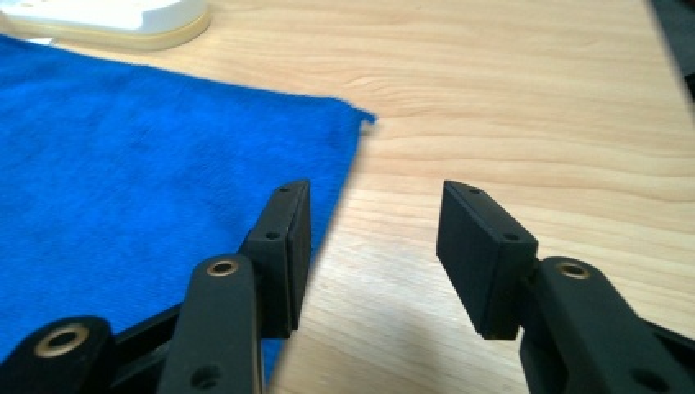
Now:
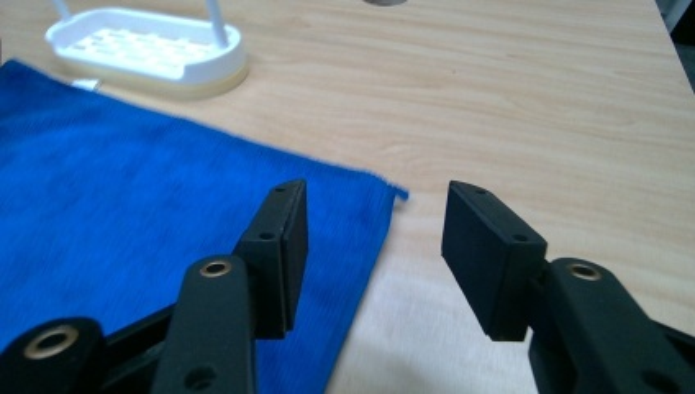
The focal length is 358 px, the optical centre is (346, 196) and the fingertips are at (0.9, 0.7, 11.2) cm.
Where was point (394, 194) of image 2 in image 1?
[361, 117]
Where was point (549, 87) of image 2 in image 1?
[513, 16]
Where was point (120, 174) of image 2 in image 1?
[83, 124]
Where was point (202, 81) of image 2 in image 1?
[162, 29]
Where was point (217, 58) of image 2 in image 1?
[175, 3]
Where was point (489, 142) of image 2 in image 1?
[454, 68]
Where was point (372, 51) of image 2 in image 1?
out of view
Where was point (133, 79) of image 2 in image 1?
[89, 34]
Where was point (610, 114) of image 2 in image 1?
[572, 36]
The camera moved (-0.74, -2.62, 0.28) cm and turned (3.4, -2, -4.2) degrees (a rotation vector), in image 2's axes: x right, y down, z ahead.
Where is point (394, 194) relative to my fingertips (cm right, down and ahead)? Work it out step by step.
Same point in image 1: (361, 117)
Lens distortion: small
With the camera's turn undone = (361, 117) rotated by (-3.4, 2, 4.2) degrees = (378, 141)
Shift in y = 141 - 194 = -53 px
Pixels from centre = 141 - 196 = -55 px
Depth = (focal length * move down - pixels from centre * move ahead) / shift = (358 * (-2.62) - (-55) * 0.28) / (-53) = (-937.96 - (-15.4)) / (-53) = -922.56 / (-53) = 17.4 cm
Right of the camera = (x - centre x) * depth / focal length = (394 - 346) * 17.4 / 358 = 2.3 cm
Down from the camera = (y - centre y) * depth / focal length = (194 - 196) * 17.4 / 358 = -0.1 cm
From the fingertips = (right, down, depth) - fingertips = (2.3, -0.1, 17.4) - (0.9, 0.7, 11.2) = (1.4, -0.8, 6.2) cm
Would closing now pinch that exact spot? no
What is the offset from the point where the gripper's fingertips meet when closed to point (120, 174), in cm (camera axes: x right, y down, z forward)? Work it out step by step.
Same point in image 1: (83, 124)
Lens distortion: small
With the camera's turn undone = (83, 124) rotated by (-3.4, 2, 4.2) degrees = (110, 129)
Shift in y = 129 - 174 = -45 px
Pixels from centre = 129 - 196 = -67 px
Depth = (focal length * move down - pixels from centre * move ahead) / shift = (358 * (-2.62) - (-67) * 0.28) / (-45) = (-937.96 - (-18.76)) / (-45) = -919.2 / (-45) = 20.4 cm
Right of the camera = (x - centre x) * depth / focal length = (120 - 346) * 20.4 / 358 = -12.9 cm
Down from the camera = (y - centre y) * depth / focal length = (174 - 196) * 20.4 / 358 = -1.3 cm
From the fingertips = (right, down, depth) - fingertips = (-12.9, -1.3, 20.4) - (0.9, 0.7, 11.2) = (-13.8, -2.0, 9.2) cm
Would closing now pinch that exact spot? no
